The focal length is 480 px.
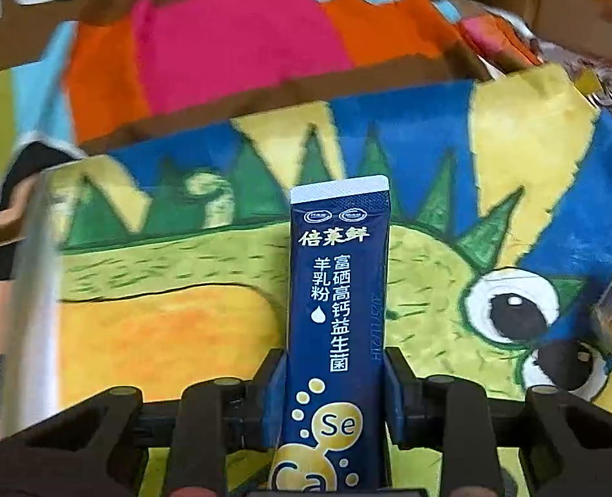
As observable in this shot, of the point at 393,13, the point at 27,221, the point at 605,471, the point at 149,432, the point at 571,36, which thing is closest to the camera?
the point at 605,471

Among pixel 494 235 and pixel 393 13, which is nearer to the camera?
pixel 494 235

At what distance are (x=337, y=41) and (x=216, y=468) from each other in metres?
0.301

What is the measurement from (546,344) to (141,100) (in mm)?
258

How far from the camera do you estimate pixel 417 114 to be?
0.270 metres

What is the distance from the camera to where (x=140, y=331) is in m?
0.214

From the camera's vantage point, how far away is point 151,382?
0.652ft

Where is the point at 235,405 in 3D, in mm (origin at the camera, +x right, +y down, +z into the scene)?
(-16, 35, 103)

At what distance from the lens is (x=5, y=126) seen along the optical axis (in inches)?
9.36

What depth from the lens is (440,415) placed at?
0.321 ft

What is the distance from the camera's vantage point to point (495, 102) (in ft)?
0.893

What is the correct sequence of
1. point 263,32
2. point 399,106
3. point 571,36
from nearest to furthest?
point 399,106 < point 263,32 < point 571,36

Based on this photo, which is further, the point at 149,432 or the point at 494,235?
the point at 494,235

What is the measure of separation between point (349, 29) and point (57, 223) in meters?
0.233

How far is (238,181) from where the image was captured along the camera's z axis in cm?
25.9

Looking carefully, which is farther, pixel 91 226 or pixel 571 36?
pixel 571 36

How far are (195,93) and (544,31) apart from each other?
45.7 cm

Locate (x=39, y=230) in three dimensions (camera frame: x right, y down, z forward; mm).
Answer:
(-141, -9, 224)

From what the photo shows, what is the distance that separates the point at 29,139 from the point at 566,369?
12.37 inches

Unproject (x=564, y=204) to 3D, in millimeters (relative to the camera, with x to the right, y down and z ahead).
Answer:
(155, -27, 256)

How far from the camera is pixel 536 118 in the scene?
0.888 ft

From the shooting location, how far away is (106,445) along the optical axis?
0.072 meters

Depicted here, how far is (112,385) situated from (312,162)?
0.512ft
